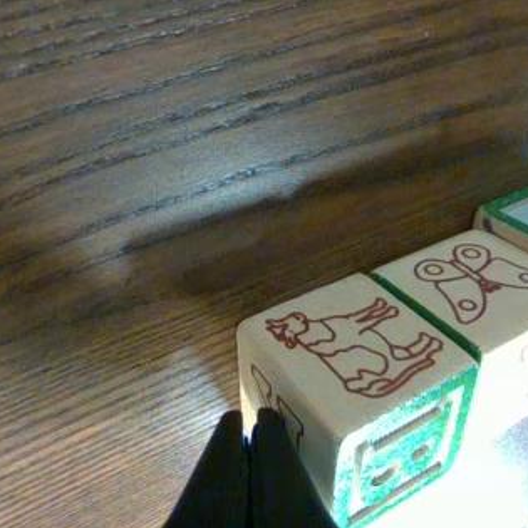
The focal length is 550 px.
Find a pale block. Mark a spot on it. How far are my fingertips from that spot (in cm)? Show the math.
Where the fingertips would meet: pixel (249, 438), depth ≈ 9.5 cm
Pale block: pixel (359, 371), depth ≈ 8.7 cm
Forward = object depth − fingertip depth = 8.7 − 9.5 = -0.8 cm
Right of the fingertips ≈ 1.8 cm
Down from the fingertips ≈ -1.4 cm
Straight-line distance = √(forward² + right² + down²) = √((-0.8)² + 1.8² + (-1.4)²) = 2.4 cm
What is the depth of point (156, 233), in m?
0.082
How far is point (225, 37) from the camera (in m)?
0.074
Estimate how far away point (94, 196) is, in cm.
7.5
